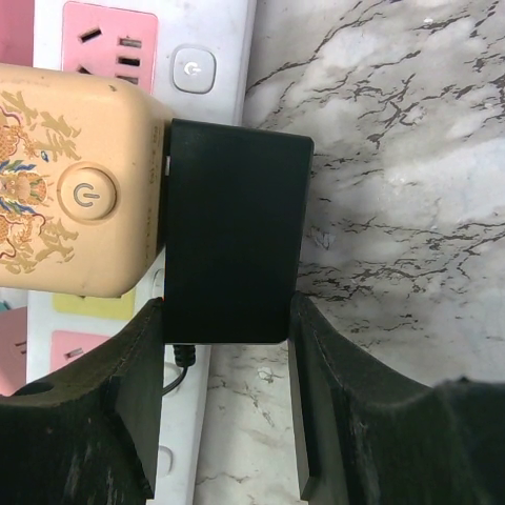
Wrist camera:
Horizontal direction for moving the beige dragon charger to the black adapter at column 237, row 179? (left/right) right
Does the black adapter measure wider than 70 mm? Nope.
